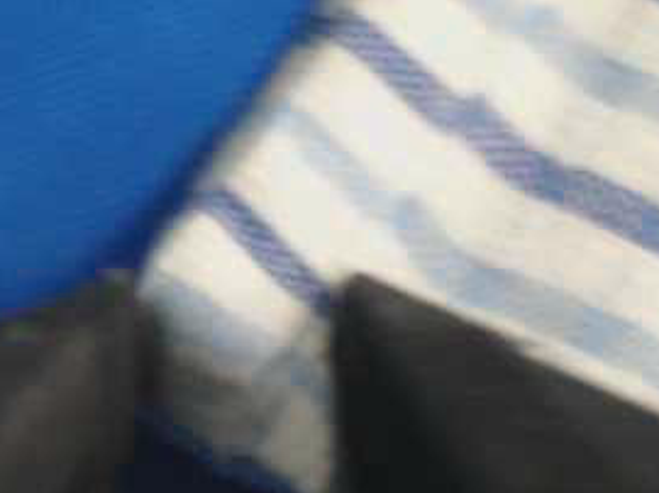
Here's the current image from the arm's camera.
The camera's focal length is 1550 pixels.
Relative to the camera, the spot at (320,411) sits at a depth of 13 centimetres.
The spot at (37,106) sits 17 centimetres from the camera.
The estimated distance from the spot at (1,418) to the spot at (176,120) is 7 centimetres.
The spot at (567,203) lies at roughly 17 centimetres from the camera.
In the comparison between the spot at (1,418) and the spot at (176,120), the closer to the camera is the spot at (1,418).
The spot at (218,374) has a depth from the camera of 15 centimetres.
The depth at the spot at (445,489) is 10 centimetres.
Measured in 3D, the distance from the spot at (445,489) to the spot at (320,411) is 3 centimetres.
